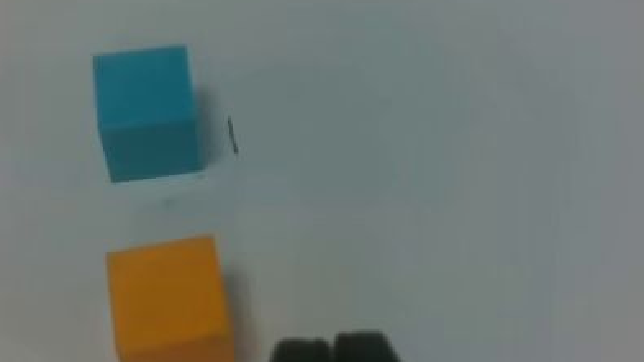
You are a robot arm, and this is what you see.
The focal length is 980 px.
Query: How much jaw opening does the blue cube @ (143, 85) require in m?
Result: About 0.040 meters.
Query: The orange cube @ (172, 321) or the blue cube @ (143, 85): which one is nearer the camera?
Result: The orange cube.
